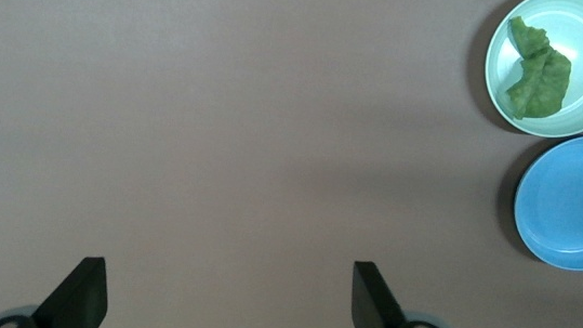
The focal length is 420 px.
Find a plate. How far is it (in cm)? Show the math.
Pixel: (557, 196)
Edge pixels: (557, 146), (557, 265)
Apparent size = 265 - 146 = 119 px
Actual size ≈ 17.4 cm
Depth = focal length × actual size / apparent size = 420 × 17.4 / 119 = 61.4 cm
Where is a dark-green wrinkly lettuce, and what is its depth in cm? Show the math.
Pixel: (538, 93)
Edge pixels: (536, 117), (541, 30)
Apparent size = √((541 - 536)² + (117 - 30)²) = 87 px
Actual size ≈ 11.7 cm
Depth = focal length × actual size / apparent size = 420 × 11.7 / 87 = 56.5 cm
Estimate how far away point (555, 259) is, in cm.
60.1
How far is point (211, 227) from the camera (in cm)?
62.4
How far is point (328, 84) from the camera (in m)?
0.587
